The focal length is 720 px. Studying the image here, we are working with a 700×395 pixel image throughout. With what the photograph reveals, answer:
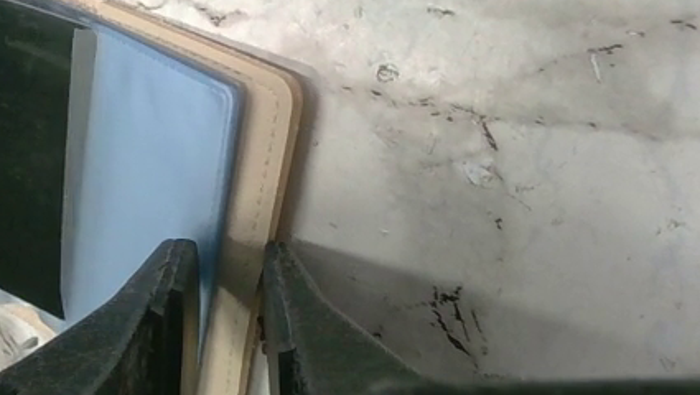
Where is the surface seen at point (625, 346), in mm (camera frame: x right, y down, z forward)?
(43, 24, 121)

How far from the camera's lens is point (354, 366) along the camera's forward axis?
8.4 centimetres

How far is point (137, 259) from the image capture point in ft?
0.54

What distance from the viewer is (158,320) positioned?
0.10 meters

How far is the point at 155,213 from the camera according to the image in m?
0.16

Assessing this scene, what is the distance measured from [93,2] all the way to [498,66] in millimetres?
94

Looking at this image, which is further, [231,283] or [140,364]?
[231,283]

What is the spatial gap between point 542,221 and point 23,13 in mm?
123

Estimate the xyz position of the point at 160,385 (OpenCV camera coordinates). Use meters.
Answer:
(-0.025, 0.025, 0.094)

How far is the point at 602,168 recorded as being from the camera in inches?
4.50

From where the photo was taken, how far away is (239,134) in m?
0.14

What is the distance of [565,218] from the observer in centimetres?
11.9

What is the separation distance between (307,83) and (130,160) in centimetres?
4.9

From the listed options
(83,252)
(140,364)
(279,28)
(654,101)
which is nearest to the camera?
(140,364)

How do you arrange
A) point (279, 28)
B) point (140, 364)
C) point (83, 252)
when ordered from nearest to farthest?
point (140, 364) < point (279, 28) < point (83, 252)

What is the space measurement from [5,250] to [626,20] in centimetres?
16.2

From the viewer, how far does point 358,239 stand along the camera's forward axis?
0.14m

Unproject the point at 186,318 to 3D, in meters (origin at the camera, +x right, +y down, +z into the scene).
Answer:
(-0.029, 0.021, 0.124)

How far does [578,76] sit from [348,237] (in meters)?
0.05

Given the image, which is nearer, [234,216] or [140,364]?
[140,364]

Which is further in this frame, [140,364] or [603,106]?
[603,106]

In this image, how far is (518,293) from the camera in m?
0.13

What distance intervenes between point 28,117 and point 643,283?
138 mm
